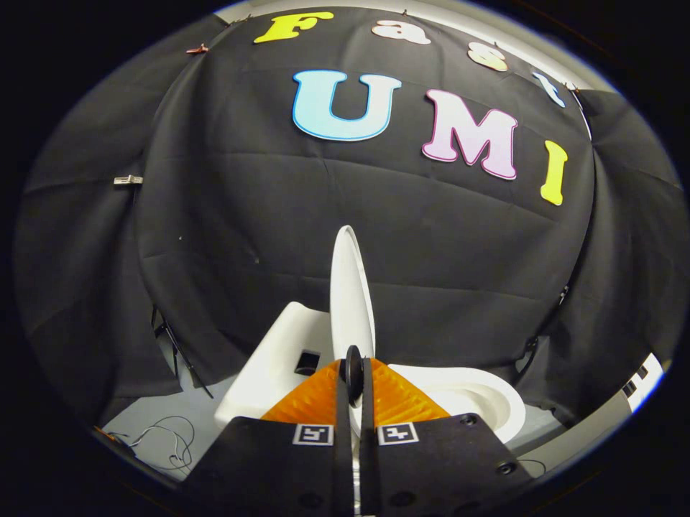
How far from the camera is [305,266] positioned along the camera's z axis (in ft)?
2.29

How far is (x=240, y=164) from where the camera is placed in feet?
1.95

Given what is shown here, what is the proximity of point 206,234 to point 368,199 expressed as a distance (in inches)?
20.34

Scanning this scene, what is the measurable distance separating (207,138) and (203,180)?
0.16 metres

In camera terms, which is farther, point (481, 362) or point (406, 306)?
point (481, 362)

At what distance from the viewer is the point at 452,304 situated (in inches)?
30.31

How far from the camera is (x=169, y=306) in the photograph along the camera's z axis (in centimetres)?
68.9

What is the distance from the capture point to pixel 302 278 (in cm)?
71.1

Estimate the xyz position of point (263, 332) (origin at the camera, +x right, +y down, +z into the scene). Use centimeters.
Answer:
(-30.3, 30.9, 78.9)

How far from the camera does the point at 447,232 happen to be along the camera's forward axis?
2.273ft

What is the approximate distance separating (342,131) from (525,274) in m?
0.89

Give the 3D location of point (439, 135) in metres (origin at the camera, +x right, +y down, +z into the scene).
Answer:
(0.285, -0.444, 0.595)

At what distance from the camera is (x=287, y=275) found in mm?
706

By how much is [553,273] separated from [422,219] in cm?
71.9

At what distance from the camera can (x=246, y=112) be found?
0.54m

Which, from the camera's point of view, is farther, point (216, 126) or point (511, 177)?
point (511, 177)

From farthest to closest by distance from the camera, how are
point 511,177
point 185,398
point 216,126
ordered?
point 185,398, point 511,177, point 216,126
